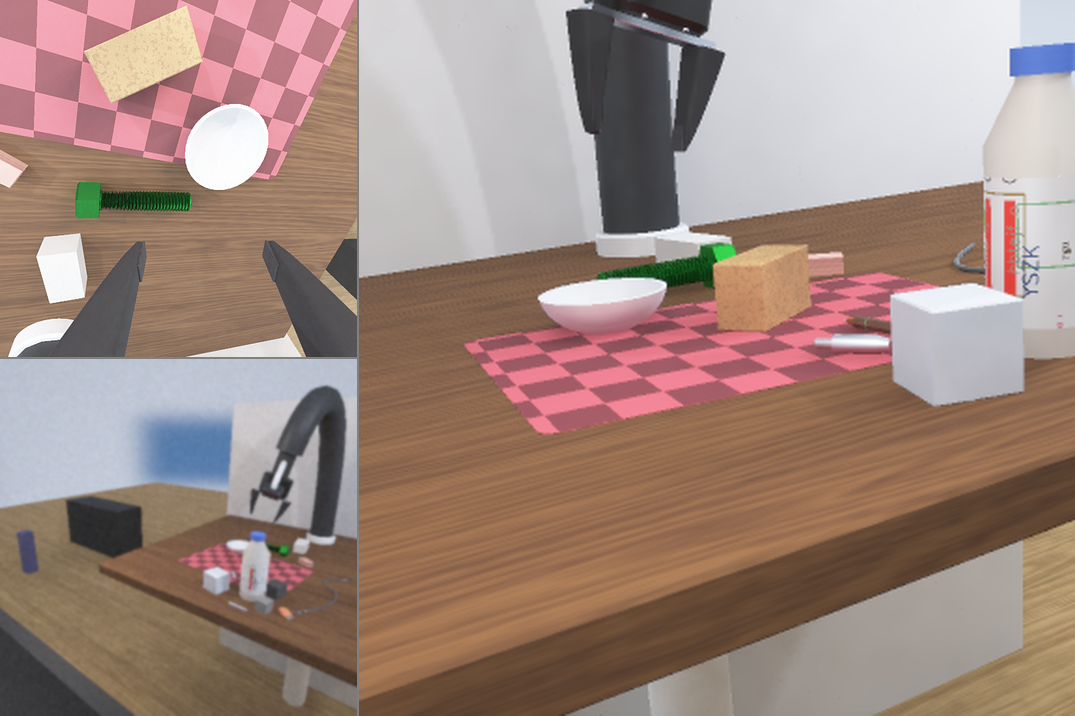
what is distance of the spot at (56, 293) to the camera
Give it in millimetres.
Answer: approximately 224 mm
What distance is the spot at (207, 61) from the camera at? Give it in millimetres.
Answer: approximately 187 mm
Depth estimate for the box @ (145, 55), please. Give it in millimetres.
Answer: approximately 138 mm
What's the 3D distance the block @ (63, 267) to the bolt @ (132, 200)? Give it in millimetres.
Answer: approximately 94 mm
What distance separates the bolt @ (132, 200) from the camera? Give it in millimetres.
Answer: approximately 203 mm
camera to the spot at (204, 63) distance pls
Give it in millimetres.
Answer: approximately 188 mm
Say how far the bowl @ (226, 146) is from the box @ (145, 55). Give it in millimetres.
Answer: approximately 119 mm
